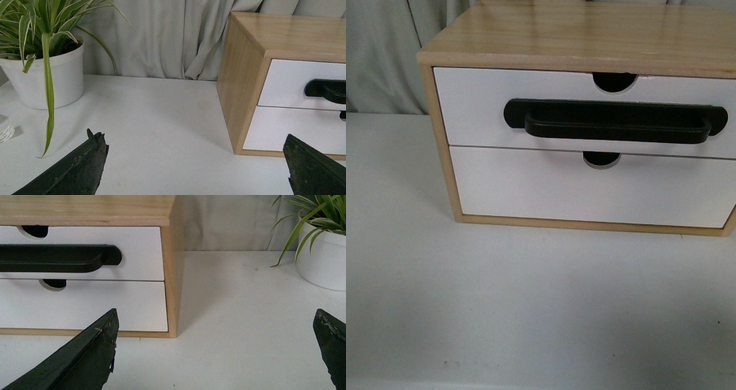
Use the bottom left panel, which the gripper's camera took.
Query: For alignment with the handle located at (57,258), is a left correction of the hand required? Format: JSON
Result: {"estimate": true}
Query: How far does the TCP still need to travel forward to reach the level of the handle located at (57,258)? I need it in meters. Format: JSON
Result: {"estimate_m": 0.177}
